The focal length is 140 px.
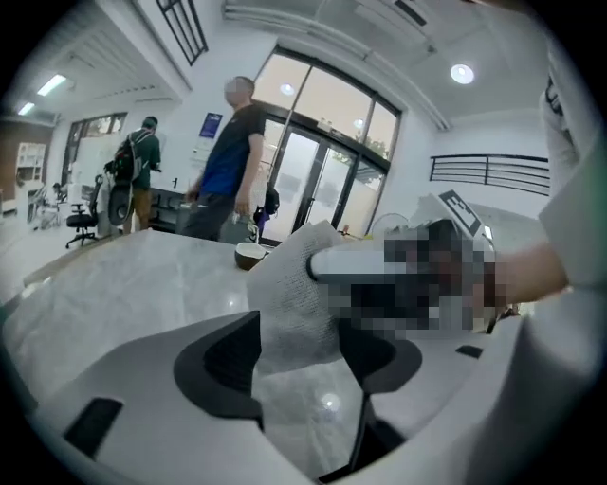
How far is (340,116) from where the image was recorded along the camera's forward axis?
241.0 centimetres

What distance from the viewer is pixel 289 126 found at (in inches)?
90.44

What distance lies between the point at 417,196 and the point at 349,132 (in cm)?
241.1

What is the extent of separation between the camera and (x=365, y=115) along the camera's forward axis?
2.503m

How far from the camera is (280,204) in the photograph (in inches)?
107.27

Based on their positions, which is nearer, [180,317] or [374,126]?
[180,317]

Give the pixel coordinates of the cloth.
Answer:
(295, 295)

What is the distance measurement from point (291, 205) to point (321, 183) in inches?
30.25

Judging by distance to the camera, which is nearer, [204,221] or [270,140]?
[204,221]

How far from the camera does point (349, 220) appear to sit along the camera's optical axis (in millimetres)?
3193

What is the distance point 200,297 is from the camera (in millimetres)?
261

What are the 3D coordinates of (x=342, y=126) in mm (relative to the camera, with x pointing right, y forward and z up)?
(864, 2494, 2460)

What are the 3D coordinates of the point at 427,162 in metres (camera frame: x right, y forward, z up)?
(3.425, 2.887, 2.199)

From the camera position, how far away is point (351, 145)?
8.578 ft

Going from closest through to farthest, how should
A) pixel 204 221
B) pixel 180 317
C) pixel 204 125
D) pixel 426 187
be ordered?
pixel 180 317, pixel 204 221, pixel 204 125, pixel 426 187

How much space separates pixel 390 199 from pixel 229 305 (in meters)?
3.612

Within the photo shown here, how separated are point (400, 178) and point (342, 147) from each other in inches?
61.48

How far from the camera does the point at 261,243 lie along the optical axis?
2872mm
